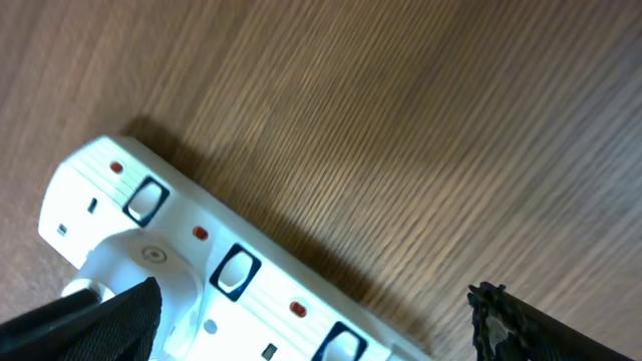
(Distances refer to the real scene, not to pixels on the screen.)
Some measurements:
The vector from the spot at (528, 112) to the spot at (134, 278) has a length of 158 mm.
The vector from the spot at (567, 305) to the spot at (314, 130) has a length of 124 mm.
The vector from the spot at (621, 25) to the spot at (133, 47) has a length of 215 mm.
For the spot at (134, 278) versus the spot at (291, 96), the deeper object is the spot at (291, 96).
